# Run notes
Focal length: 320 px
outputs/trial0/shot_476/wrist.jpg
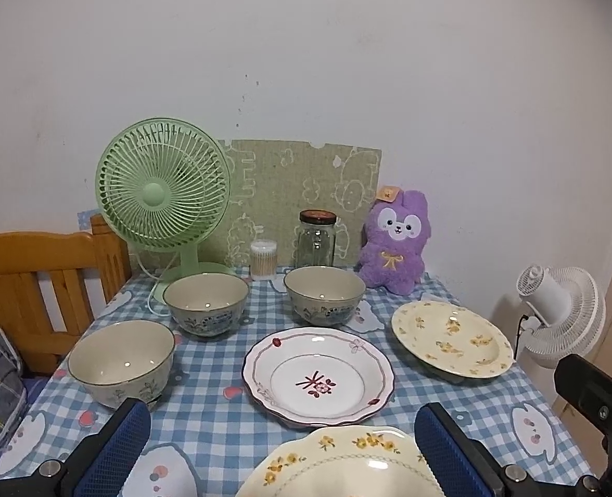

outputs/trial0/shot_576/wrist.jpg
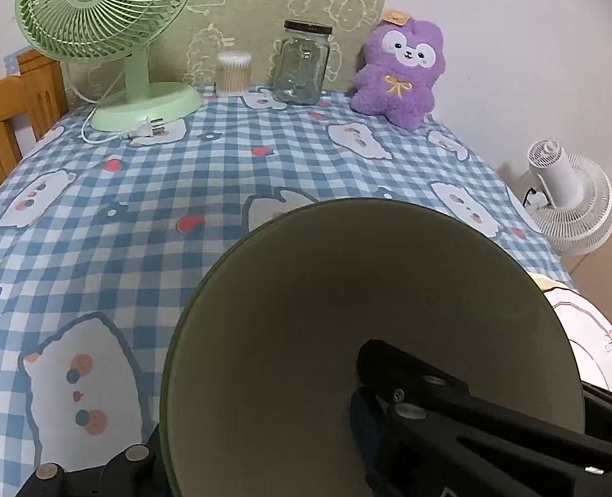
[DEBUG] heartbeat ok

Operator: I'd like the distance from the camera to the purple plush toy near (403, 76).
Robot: 17.5 in
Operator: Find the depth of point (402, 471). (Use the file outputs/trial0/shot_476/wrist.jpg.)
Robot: 9.1 in
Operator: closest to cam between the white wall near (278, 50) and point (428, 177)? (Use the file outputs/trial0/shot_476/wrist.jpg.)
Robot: the white wall near (278, 50)
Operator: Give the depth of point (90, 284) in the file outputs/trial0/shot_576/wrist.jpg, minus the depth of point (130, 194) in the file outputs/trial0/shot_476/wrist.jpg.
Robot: -9.1 in
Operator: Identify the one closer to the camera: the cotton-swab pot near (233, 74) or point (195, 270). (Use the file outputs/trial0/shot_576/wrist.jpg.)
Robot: point (195, 270)
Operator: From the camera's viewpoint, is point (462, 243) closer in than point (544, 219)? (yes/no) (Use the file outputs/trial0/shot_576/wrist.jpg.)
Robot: yes
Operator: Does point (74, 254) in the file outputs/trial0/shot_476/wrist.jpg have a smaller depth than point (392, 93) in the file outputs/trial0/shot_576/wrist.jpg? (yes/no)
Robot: no
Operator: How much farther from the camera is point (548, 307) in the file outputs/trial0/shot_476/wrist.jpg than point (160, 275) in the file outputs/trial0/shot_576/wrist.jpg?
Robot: 16.4 in
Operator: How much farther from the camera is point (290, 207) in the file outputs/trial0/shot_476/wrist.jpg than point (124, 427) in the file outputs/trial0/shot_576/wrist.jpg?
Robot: 21.9 in
